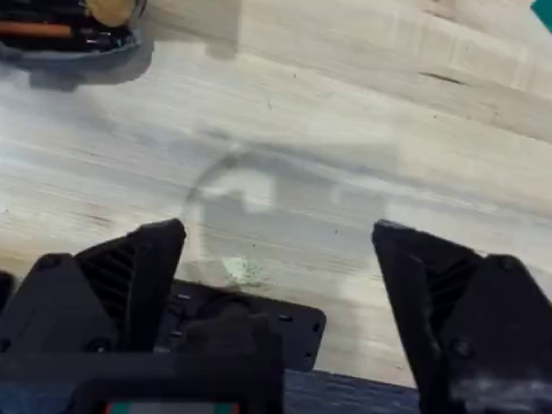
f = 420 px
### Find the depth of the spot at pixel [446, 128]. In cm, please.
45.5

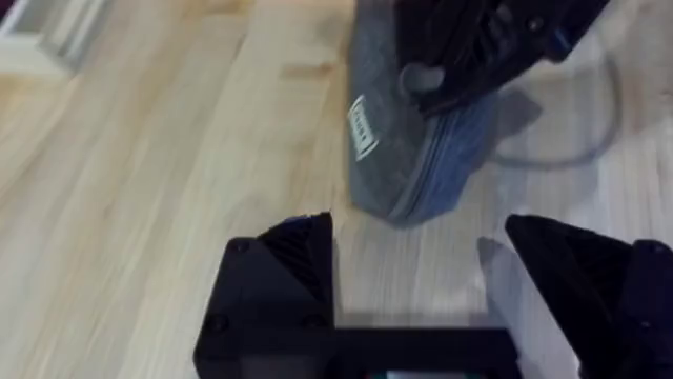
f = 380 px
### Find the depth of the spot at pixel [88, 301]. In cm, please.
27.0

